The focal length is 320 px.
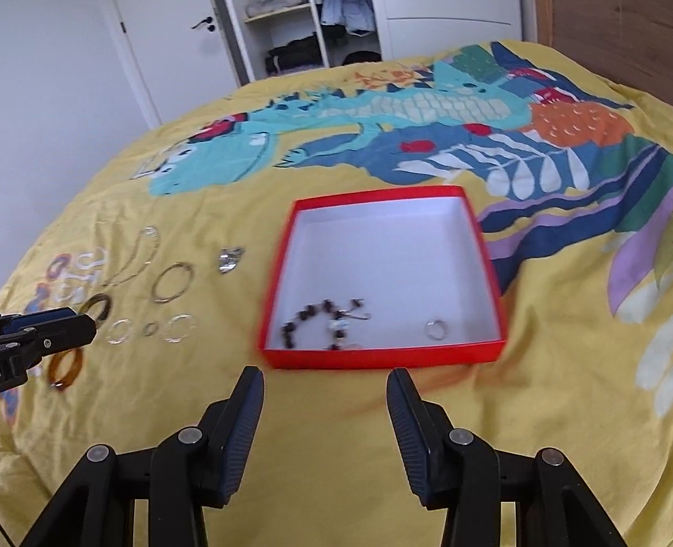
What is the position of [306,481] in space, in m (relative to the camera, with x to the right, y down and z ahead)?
(-0.021, 0.152, 0.199)

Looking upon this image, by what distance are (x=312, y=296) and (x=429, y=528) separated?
0.784 ft

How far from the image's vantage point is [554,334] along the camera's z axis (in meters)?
0.231

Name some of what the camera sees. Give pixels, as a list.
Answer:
- white door (152, 32)

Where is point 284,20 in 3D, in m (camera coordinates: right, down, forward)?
(-0.288, -1.519, 1.461)

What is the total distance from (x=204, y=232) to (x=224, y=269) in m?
0.105

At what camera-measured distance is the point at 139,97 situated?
6.205 feet

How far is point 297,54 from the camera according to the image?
1418 millimetres

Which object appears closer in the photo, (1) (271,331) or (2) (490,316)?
(2) (490,316)

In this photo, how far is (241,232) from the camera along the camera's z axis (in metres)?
0.432

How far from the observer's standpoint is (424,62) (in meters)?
0.959

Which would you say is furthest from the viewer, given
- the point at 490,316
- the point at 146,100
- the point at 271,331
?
the point at 146,100

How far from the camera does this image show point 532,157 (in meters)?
0.432

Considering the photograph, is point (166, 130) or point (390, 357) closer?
point (390, 357)

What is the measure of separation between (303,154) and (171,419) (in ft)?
1.572

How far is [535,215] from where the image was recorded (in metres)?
0.327

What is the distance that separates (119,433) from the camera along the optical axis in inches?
9.47

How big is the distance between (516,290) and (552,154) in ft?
1.091
